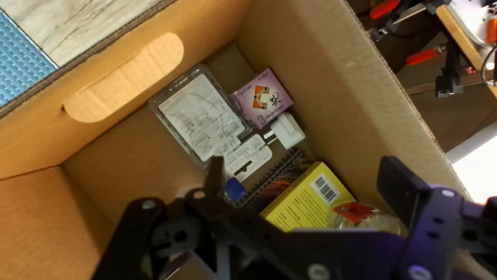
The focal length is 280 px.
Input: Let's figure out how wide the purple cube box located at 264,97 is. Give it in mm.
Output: About 65 millimetres, judging by the image.
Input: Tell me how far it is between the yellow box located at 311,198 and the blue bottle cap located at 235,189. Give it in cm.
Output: Looks like 12.0 centimetres.
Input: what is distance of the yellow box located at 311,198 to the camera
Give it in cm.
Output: That's 43.0 centimetres.
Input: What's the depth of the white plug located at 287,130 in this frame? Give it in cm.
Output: The camera is 40.3 centimetres from the white plug located at 287,130.
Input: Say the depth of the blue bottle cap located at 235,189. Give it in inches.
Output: About 15.6 inches from the camera.
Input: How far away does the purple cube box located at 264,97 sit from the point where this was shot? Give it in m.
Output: Roughly 0.389 metres.
